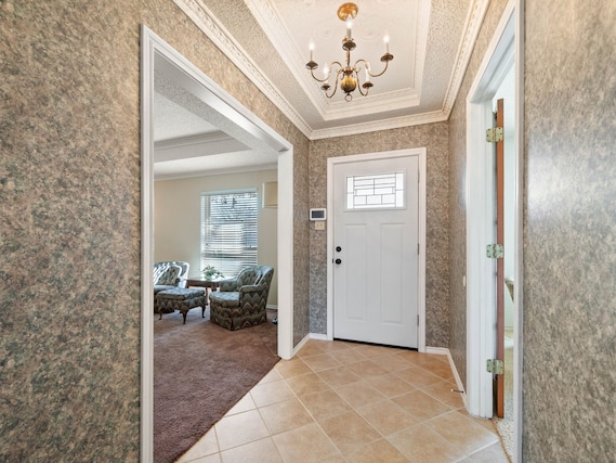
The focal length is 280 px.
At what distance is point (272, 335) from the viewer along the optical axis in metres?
3.66

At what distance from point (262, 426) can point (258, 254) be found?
3.53m

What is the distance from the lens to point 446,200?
9.98 feet

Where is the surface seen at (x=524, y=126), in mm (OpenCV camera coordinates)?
(829, -402, 1093)

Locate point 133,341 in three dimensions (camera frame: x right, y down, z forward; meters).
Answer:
(-0.79, 0.49, 1.25)

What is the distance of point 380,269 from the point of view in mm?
3279

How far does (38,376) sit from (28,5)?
120 cm

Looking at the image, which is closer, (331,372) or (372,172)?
(331,372)

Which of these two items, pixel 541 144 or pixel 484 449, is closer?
pixel 541 144

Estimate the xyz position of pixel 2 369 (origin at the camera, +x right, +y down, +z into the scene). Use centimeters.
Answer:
(-92, 41, 82)

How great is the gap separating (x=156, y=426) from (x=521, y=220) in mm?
2380

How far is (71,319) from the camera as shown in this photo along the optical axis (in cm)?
101

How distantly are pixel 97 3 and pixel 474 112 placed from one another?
219 centimetres

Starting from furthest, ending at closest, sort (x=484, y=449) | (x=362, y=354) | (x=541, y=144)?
(x=362, y=354) → (x=484, y=449) → (x=541, y=144)

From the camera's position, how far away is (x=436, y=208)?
10.1ft

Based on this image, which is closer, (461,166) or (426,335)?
(461,166)

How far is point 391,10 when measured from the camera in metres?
1.78

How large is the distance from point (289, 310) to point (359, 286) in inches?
36.1

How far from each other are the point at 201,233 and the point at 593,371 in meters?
5.72

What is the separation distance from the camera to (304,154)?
135 inches

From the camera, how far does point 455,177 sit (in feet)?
8.67

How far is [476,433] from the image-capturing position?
1832mm

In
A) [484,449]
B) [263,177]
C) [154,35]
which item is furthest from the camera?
[263,177]
